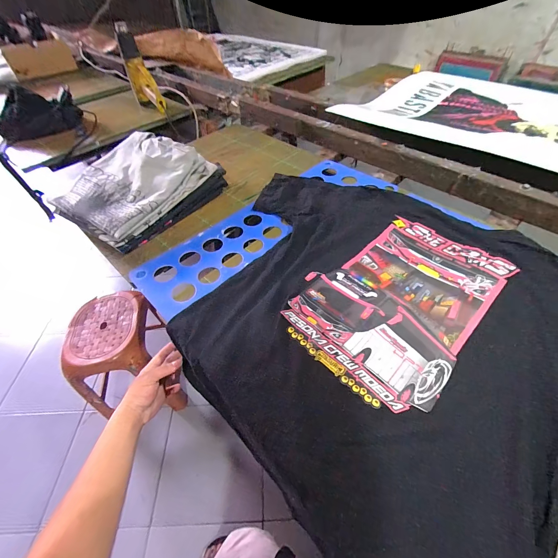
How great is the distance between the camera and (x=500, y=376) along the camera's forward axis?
36.0cm

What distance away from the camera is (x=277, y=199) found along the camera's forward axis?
2.042ft

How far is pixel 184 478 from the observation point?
108.1 cm

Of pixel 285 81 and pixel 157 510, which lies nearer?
pixel 157 510

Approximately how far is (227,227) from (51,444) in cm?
144.2

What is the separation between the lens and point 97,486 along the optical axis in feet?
1.055

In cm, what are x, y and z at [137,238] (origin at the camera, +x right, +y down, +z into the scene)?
(-27.6, -7.9, 53.9)

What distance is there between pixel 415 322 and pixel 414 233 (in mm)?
214

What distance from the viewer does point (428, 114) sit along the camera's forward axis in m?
0.935

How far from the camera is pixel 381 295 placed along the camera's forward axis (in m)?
0.447

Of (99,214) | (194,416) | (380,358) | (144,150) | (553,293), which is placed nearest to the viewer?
(380,358)

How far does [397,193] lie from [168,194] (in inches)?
19.59

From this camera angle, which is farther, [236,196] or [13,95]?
[13,95]

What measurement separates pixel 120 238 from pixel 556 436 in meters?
0.678

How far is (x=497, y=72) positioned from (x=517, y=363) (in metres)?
2.633

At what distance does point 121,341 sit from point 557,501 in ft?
3.419

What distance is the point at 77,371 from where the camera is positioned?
869mm

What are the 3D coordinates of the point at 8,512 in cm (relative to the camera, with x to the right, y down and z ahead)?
(-111.6, 96.4, 114.3)

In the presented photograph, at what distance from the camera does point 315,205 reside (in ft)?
1.981

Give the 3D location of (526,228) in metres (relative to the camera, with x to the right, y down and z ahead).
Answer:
(0.541, -0.111, 0.604)

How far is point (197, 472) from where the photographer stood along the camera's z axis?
110.3 centimetres

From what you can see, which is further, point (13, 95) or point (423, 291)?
point (13, 95)

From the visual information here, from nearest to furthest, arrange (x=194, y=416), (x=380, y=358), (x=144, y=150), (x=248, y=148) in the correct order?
1. (x=380, y=358)
2. (x=144, y=150)
3. (x=248, y=148)
4. (x=194, y=416)
